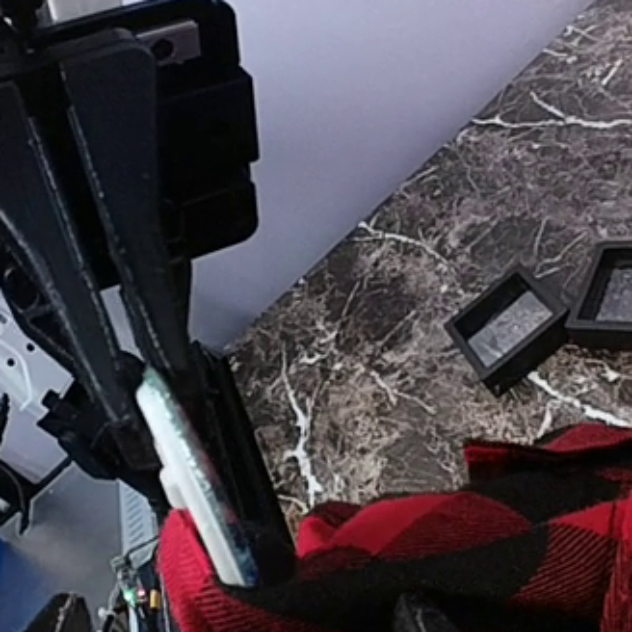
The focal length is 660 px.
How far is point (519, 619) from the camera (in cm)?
8.3
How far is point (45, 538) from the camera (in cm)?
65.9
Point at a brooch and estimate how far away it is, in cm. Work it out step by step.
Pixel: (201, 484)
Endpoints: (141, 381), (240, 586)
Size in the image = sqrt((240 - 141)^2 + (586 - 381)^2) = 228 px
Physical size: about 3.3 cm
Distance = focal length * physical size / size in the image = 660 * 3.3 / 228 = 9.6 cm
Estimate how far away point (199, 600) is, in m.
0.088
